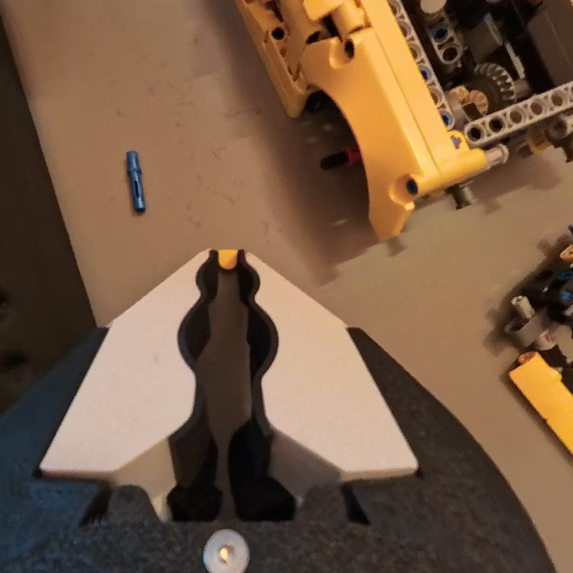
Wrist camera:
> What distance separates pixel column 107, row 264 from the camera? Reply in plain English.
Roughly 142 mm from the viewpoint.
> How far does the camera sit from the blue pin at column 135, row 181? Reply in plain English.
I'd say 144 mm.
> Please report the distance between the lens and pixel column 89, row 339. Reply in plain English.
85 mm, roughly.
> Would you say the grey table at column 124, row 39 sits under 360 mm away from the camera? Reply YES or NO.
YES.
